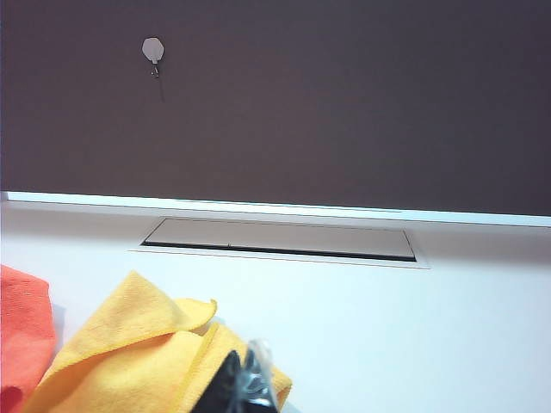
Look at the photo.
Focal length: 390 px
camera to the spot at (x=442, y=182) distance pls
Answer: roughly 594 millimeters
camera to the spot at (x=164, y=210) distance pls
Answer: roughly 658 millimeters
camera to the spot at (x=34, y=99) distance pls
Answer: roughly 607 millimeters
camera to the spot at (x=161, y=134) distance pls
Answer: roughly 609 millimeters
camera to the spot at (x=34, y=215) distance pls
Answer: roughly 635 millimeters
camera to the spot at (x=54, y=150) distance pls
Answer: roughly 637 millimeters
